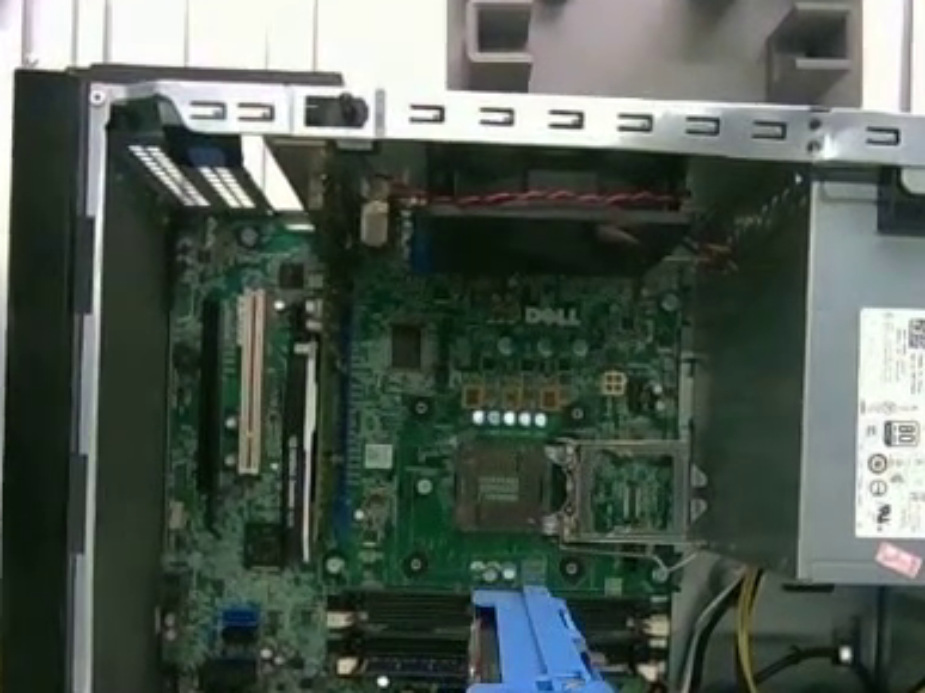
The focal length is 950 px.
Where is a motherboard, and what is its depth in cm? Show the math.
Pixel: (402, 433)
Endpoints: (168, 470), (687, 470)
Apparent size = 687 − 168 = 519 px
Physical size ≈ 24.6 cm
Distance from the camera = focal length × physical size / apparent size = 950 × 24.6 / 519 = 45.0 cm
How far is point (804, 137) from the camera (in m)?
0.306
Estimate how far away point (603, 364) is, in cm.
45.9
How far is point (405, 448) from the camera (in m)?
0.457
